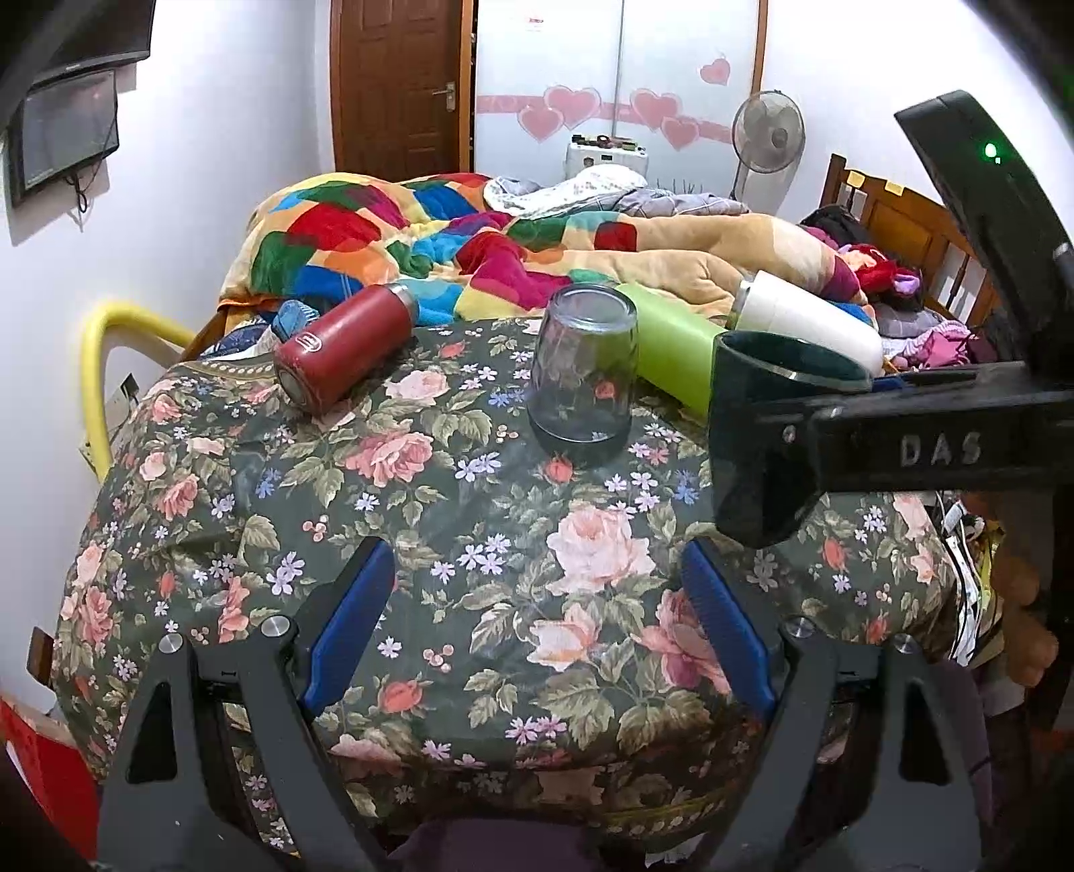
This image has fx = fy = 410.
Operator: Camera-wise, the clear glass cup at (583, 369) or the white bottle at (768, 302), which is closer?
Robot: the clear glass cup
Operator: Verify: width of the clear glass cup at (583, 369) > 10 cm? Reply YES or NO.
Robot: NO
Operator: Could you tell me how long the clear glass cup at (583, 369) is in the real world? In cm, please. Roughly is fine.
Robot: approx. 11 cm
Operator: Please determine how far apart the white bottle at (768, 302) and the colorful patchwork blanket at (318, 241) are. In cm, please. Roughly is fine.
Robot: approx. 65 cm
